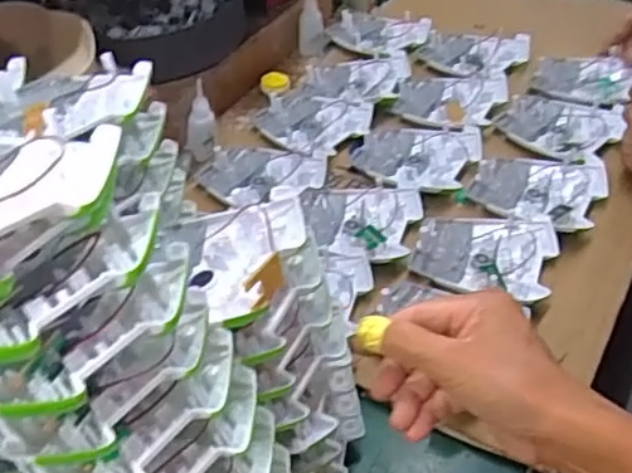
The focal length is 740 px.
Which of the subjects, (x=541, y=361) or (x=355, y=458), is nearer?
(x=541, y=361)

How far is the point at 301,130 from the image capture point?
0.769 m

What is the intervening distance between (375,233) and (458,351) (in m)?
0.266

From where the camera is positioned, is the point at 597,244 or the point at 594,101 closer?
the point at 597,244

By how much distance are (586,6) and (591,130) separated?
0.801ft

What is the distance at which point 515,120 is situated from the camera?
0.775 meters

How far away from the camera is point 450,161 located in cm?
71.7

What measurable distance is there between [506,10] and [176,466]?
803mm

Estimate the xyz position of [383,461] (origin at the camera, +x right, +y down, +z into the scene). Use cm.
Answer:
(4.6, 15.3, 50.4)

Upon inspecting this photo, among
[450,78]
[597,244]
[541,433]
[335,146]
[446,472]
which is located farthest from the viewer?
[450,78]

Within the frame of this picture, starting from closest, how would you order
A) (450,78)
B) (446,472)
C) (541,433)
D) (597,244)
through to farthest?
(541,433), (446,472), (597,244), (450,78)

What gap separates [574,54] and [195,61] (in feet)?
1.449

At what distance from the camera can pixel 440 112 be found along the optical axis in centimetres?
78.3

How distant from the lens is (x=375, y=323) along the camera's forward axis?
0.416 meters

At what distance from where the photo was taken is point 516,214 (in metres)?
0.656

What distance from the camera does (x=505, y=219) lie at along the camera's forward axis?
0.652 m

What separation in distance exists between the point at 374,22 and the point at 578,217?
0.410 metres

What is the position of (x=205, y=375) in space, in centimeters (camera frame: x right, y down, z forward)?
(-5.0, 6.3, 33.1)

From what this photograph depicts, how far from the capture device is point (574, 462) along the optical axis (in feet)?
1.194

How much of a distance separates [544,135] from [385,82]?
17.7 cm

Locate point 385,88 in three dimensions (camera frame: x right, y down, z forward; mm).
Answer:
(74, -159, 812)

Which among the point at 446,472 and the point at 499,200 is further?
the point at 499,200

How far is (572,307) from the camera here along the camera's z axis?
1.960ft
